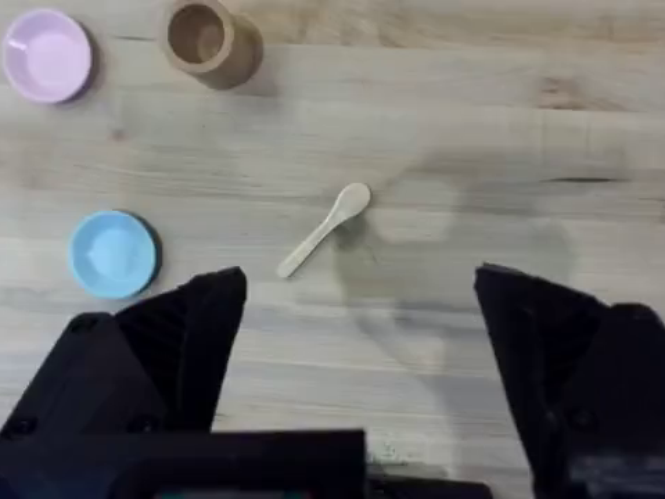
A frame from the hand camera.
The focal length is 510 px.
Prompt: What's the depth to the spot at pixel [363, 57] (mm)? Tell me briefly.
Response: That's 428 millimeters.

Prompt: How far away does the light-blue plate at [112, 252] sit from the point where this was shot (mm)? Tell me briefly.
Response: Its depth is about 464 millimeters.

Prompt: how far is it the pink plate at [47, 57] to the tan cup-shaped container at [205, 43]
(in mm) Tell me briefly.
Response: My estimate is 144 millimeters.

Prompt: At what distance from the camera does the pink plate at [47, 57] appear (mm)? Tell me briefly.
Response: Close to 452 millimeters.

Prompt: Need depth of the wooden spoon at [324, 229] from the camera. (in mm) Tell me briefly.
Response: The wooden spoon at [324, 229] sits about 444 millimeters away.

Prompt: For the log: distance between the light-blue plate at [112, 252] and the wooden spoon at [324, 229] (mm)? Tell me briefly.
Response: Around 192 millimeters, point to point.

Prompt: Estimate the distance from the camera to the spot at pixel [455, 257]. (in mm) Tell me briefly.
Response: 437 millimeters from the camera.

